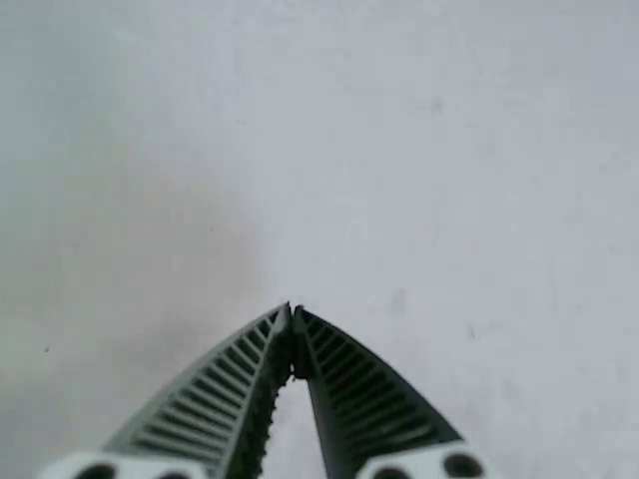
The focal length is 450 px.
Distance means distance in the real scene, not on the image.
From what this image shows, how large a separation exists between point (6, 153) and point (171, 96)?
0.063 metres

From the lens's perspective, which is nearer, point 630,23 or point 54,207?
point 54,207

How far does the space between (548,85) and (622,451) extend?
0.470 ft

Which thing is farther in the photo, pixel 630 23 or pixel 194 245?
pixel 630 23

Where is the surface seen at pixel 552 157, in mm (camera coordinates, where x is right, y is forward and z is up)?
(93, 181, 34)

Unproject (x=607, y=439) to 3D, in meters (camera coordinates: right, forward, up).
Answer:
(0.105, 0.163, -0.072)

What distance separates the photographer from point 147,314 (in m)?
0.160

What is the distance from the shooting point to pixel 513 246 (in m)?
0.174

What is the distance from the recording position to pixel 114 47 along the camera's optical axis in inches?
6.89

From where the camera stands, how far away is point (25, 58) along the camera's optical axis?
172mm

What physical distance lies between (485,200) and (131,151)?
0.446 ft

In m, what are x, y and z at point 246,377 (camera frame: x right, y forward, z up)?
(-0.016, 0.098, -0.029)

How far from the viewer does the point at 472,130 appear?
0.592 feet

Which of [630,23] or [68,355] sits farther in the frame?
[630,23]

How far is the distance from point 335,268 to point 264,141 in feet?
0.185

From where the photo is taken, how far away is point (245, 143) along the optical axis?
0.566 ft

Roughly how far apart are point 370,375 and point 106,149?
0.428ft

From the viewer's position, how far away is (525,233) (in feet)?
0.573

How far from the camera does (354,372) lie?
0.327ft

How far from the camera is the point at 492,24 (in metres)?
0.189
